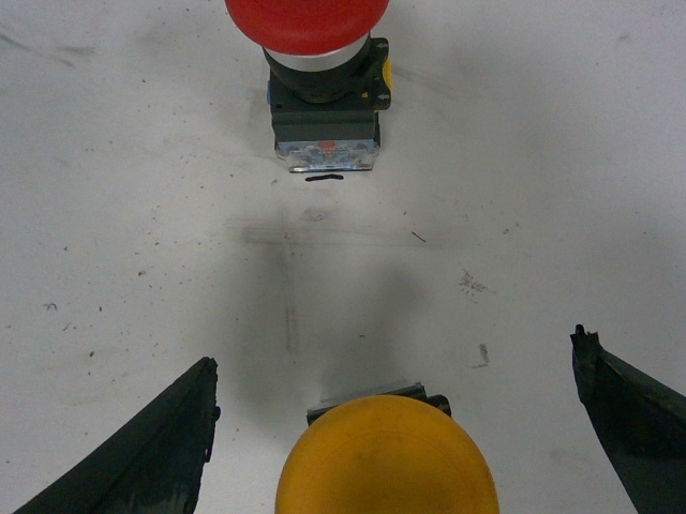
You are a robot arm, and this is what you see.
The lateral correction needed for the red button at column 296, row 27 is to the left.
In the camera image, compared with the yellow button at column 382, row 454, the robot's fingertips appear higher.
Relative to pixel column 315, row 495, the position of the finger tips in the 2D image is higher.
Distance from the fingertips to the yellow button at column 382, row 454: 1.2 inches.
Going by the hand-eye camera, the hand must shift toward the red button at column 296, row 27 up.
